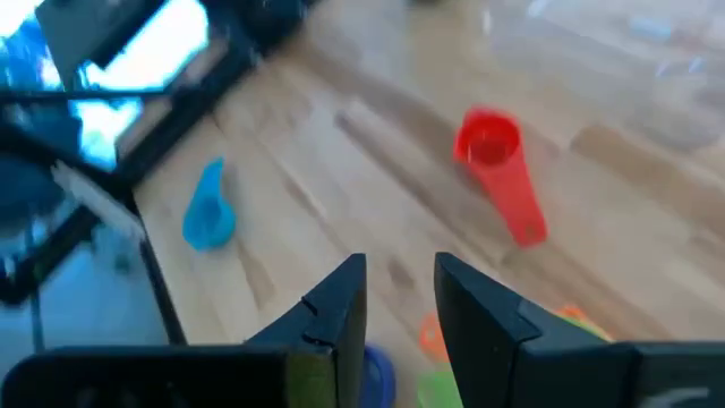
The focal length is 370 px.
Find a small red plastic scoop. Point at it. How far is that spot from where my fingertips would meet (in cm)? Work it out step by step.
Where the fingertips would meet: at (404, 267), depth ≈ 10.9 cm
Small red plastic scoop: at (489, 152), depth ≈ 36.4 cm
Ahead = object depth - fingertip depth = 36.4 - 10.9 = 25.5 cm
Right of the fingertips ≈ 11.0 cm
Down from the fingertips ≈ -7.0 cm
Straight-line distance = sqrt(ahead^2 + right^2 + down^2) = sqrt(25.5^2 + 11.0^2 + (-7.0)^2) = 28.6 cm
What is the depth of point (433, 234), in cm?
36.7
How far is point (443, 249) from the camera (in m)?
0.357
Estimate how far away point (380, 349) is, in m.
0.341
